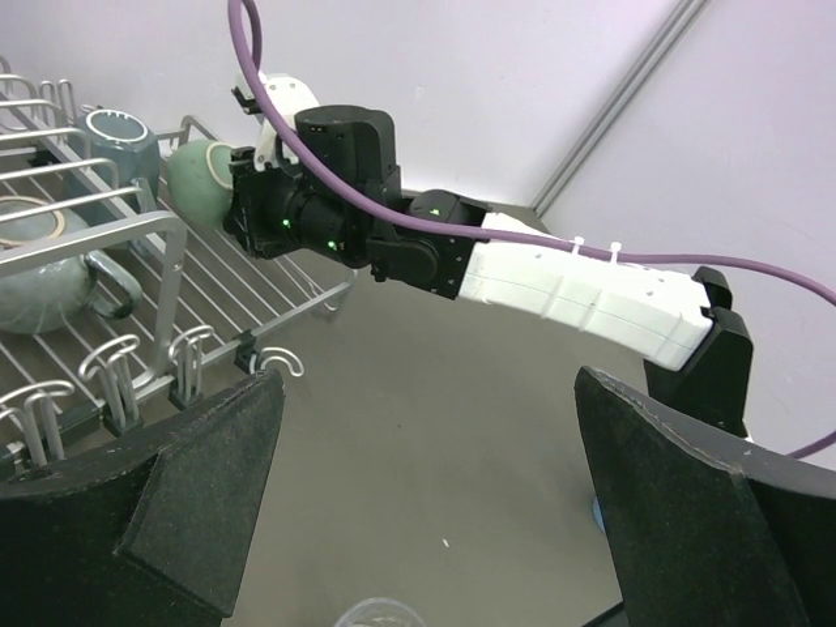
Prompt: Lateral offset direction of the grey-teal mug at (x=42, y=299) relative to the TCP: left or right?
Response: It's left for the grey-teal mug at (x=42, y=299).

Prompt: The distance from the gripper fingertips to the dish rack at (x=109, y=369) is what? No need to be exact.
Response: approx 28 cm

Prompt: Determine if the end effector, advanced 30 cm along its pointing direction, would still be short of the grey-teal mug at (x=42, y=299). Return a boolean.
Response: False

